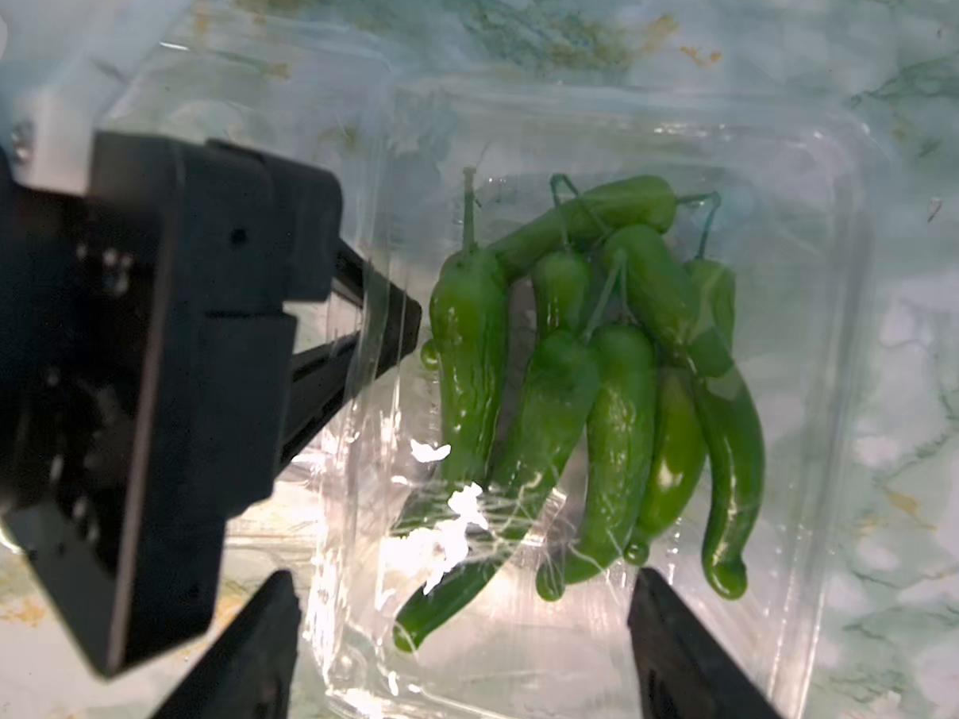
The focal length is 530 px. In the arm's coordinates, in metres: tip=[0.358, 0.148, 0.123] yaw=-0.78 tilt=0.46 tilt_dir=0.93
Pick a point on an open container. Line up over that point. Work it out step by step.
Open container: at (827, 325)
Spot straight below the gripper: (461, 467)
Error right in the picture: about 0.132 m
Error up in the picture: about 0.042 m
Picture right, in the arm's axes = (cos(yaw), sin(yaw)) = (cos(-0.78), sin(-0.78)) = (0.711, -0.703)
Picture up, in the arm's axes = (-sin(yaw), cos(yaw)) = (0.703, 0.711)
Move = error right * picture right + error up * picture up = 0.132 * (0.711, -0.703) + 0.042 * (0.703, 0.711) = (0.123, -0.063) m
Goal = tip + move = (0.358, 0.148) + (0.123, -0.063) = (0.481, 0.085) m
Length of the move = sqrt(0.123^2 + (-0.063)^2) = 0.138 m
Already lined up (within 0.02 m)? 0.138 >= 0.02, so no
